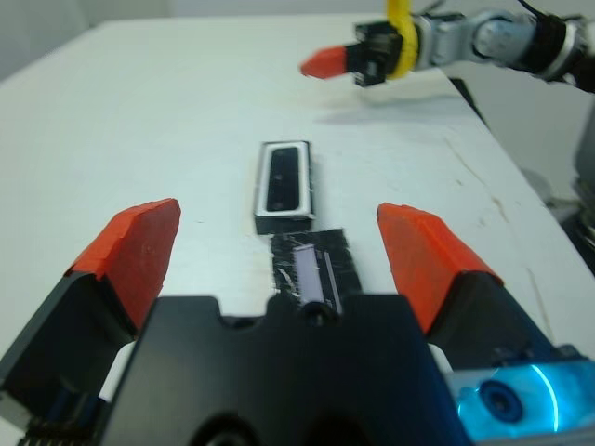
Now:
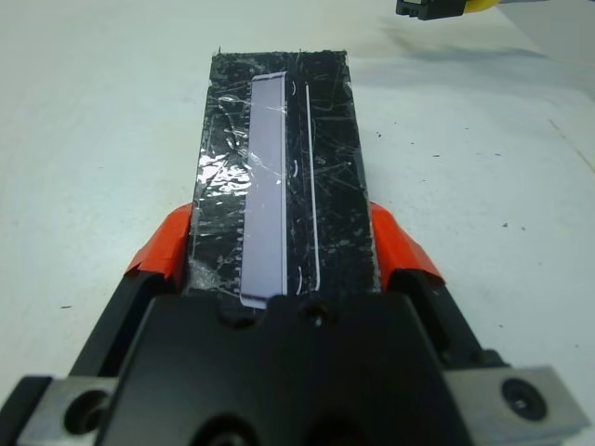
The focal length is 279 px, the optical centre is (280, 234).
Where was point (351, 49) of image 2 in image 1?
[331, 106]
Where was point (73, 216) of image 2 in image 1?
[202, 186]
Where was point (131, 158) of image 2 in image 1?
[222, 165]
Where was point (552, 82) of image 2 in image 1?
[457, 111]
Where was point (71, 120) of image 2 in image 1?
[192, 151]
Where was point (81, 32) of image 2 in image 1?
[186, 109]
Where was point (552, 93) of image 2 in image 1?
[453, 118]
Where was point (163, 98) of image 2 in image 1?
[232, 140]
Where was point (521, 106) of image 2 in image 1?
[426, 128]
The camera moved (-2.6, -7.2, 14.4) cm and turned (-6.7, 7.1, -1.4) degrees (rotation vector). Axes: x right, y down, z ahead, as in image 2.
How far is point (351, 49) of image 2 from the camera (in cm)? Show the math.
Same point in image 1: (331, 106)
Lens distortion: small
With the camera's turn undone = (331, 106) rotated by (6.7, -7.1, 1.4) degrees = (302, 68)
Disparity in x = 302 - 351 = -49 px
Pixels from centre = 302 - 280 = 22 px
Depth = (focal length * move right - pixels from centre * move ahead) / disparity = (279 * (-2.6) - 22 * 14.4) / (-49) = (-725.4 - 316.8) / (-49) = -1042.2 / (-49) = 21.3 cm
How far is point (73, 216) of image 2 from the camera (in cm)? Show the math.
Same point in image 1: (202, 186)
Lens distortion: small
With the camera's turn undone = (202, 186) rotated by (6.7, -7.1, 1.4) degrees = (162, 146)
Disparity in x = 162 - 73 = 89 px
Pixels from centre = 162 - 280 = -118 px
Depth = (focal length * move right - pixels from centre * move ahead) / disparity = (279 * (-2.6) - (-118) * 14.4) / 89 = (-725.4 - (-1699.2)) / 89 = 973.8 / 89 = 10.9 cm
